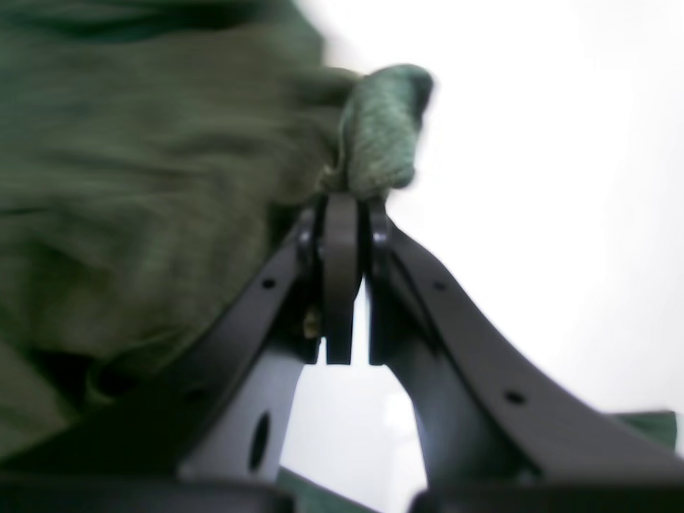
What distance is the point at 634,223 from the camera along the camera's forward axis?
0.682 ft

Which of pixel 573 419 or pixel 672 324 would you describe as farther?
pixel 672 324

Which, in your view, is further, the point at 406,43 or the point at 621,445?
the point at 406,43

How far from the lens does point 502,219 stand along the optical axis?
0.640 feet

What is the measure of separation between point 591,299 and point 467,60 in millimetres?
145

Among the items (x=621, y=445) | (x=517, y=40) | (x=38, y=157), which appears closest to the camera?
(x=621, y=445)

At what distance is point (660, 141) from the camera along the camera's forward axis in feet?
0.66

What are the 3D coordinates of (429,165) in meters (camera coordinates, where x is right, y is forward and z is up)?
(0.041, 0.184, 0.043)

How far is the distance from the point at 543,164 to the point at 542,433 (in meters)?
0.18

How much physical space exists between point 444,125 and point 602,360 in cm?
16.7

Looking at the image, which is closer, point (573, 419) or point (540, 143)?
point (573, 419)

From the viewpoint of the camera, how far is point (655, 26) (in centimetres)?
18.6

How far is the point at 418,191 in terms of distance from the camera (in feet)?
0.61

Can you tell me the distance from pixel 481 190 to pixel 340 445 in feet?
0.49

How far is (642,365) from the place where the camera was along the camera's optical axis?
9.05 inches

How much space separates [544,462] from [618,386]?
0.786 ft

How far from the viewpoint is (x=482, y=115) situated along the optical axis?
18.3cm

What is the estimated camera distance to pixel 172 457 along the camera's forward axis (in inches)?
1.87

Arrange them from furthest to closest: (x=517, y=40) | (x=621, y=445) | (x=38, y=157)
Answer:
(x=517, y=40), (x=38, y=157), (x=621, y=445)

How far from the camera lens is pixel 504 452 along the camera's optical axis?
1.95 inches

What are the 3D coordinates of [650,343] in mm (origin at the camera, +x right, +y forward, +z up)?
(186, 228, -52)

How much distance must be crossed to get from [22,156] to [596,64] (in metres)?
0.24

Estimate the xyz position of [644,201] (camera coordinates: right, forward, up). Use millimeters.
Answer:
(164, 206, 30)
